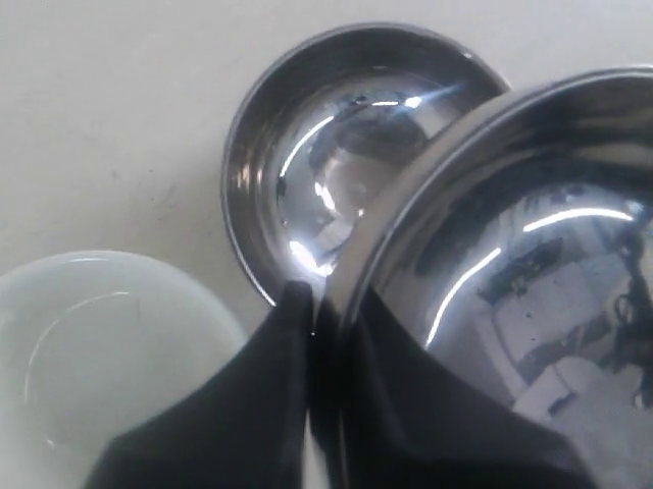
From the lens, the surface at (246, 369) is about 0.082 m away.
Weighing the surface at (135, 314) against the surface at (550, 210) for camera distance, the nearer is the surface at (550, 210).
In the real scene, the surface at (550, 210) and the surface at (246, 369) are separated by 0.119 m, point to point.
